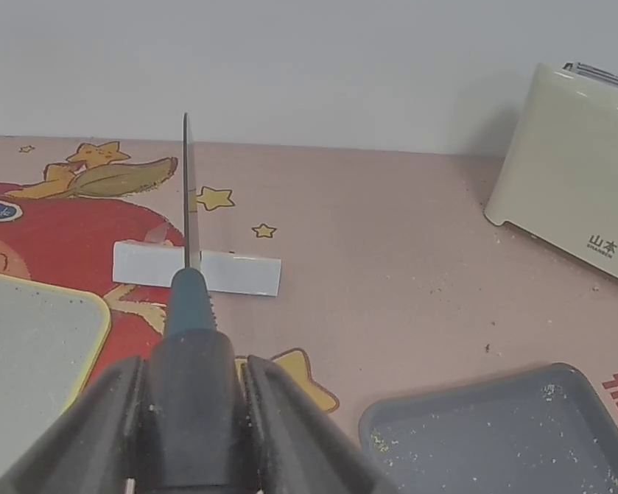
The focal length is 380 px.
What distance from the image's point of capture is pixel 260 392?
7.9 cm

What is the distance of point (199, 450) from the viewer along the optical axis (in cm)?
6.4

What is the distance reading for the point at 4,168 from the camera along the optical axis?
331 millimetres

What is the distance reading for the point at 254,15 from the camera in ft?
1.20

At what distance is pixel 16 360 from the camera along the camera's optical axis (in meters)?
0.18

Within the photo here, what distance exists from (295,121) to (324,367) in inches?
12.29

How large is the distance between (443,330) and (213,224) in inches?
7.70

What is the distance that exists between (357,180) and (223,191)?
14.8 centimetres

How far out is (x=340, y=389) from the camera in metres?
0.22

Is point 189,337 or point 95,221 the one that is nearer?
point 189,337

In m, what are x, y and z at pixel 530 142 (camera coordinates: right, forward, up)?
(0.205, 0.330, 0.084)

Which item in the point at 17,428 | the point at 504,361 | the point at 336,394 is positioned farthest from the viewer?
the point at 504,361

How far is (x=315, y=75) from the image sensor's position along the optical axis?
0.42 meters

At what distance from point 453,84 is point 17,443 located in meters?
0.54

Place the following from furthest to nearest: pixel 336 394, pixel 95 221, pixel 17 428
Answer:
pixel 95 221, pixel 336 394, pixel 17 428

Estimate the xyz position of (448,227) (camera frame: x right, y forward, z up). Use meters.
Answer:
(0.133, 0.371, 0.016)

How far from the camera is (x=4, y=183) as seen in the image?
31.0 centimetres

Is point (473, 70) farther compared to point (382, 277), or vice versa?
point (473, 70)

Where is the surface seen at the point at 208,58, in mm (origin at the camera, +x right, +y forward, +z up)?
(-107, 386, 212)

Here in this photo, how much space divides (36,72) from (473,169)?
0.57 m

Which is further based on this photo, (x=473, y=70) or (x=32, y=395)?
(x=473, y=70)

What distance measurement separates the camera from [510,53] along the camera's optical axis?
43.9cm

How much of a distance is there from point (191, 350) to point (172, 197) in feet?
0.96
